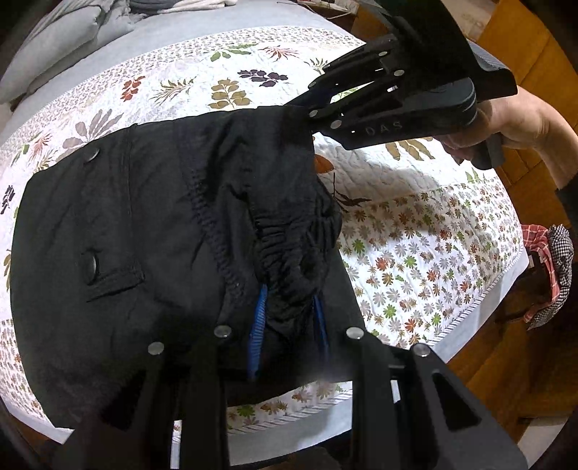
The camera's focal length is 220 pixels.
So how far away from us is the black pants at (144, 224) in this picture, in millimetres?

110 mm

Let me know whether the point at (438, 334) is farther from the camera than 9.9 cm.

yep

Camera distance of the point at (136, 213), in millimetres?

110 mm

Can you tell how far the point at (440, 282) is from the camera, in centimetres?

19.7 cm

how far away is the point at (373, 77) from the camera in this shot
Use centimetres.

12.8 cm

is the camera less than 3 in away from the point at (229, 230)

nope

